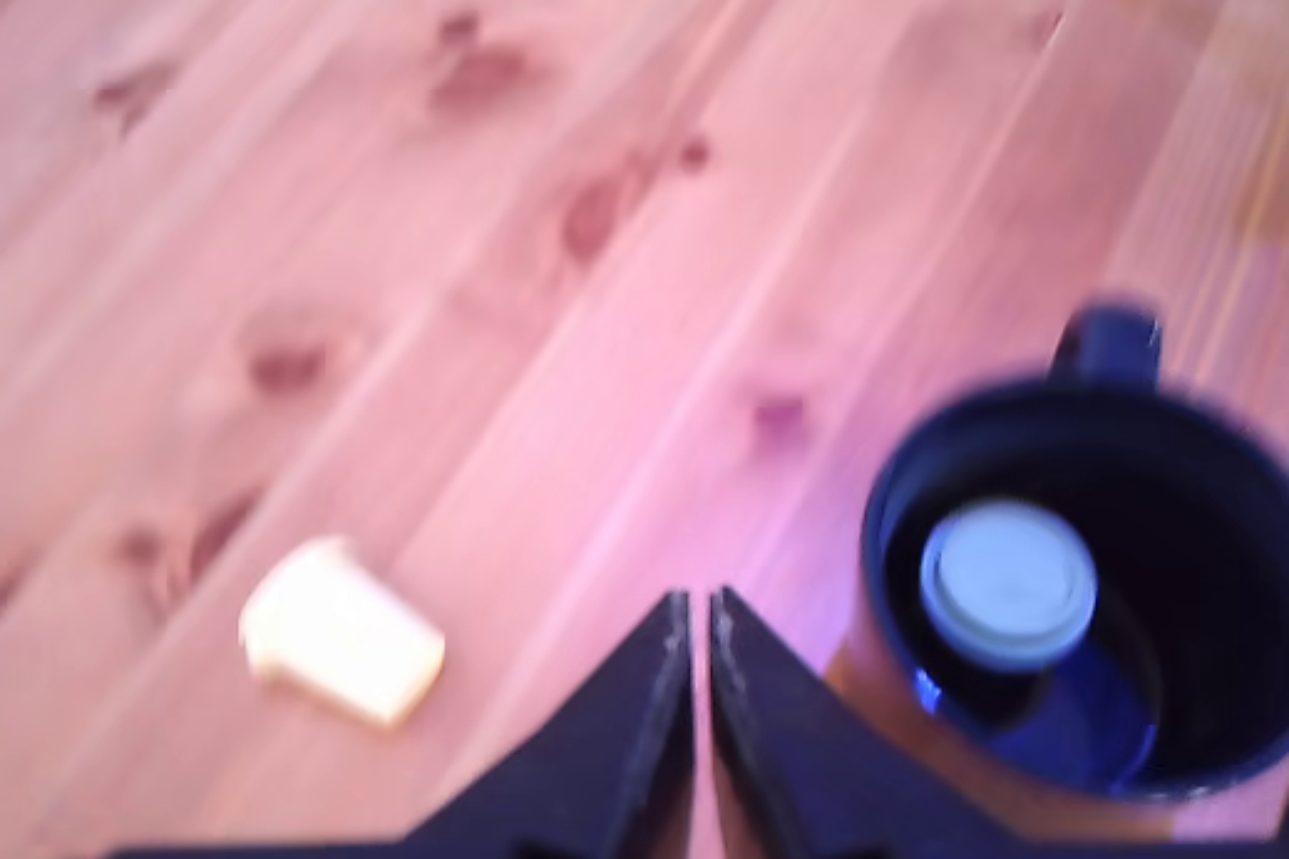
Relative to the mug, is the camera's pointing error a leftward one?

yes

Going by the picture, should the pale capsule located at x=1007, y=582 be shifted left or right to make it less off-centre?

left

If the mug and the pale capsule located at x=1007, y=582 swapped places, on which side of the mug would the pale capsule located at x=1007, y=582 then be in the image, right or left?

right

